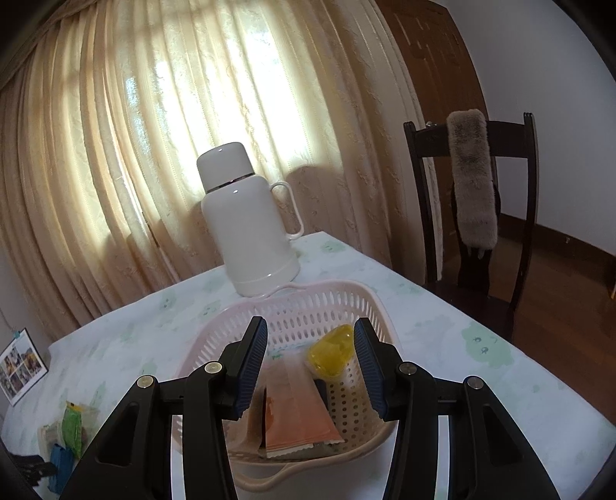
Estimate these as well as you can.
Prompt: At which pixel can you see the orange packet, and how far away, in cm?
Response: (296, 416), 12.6 cm

Prompt: Estimate how far from the lens the yellow wrapped sweet is. In cm, please. Use a full sentence.
Response: The distance between the lens and the yellow wrapped sweet is 18.5 cm.

Prompt: Estimate how far from the lens the dark wooden chair is. In cm, please. Use a full sentence.
Response: Relative to the camera, the dark wooden chair sits at a depth of 60.0 cm.

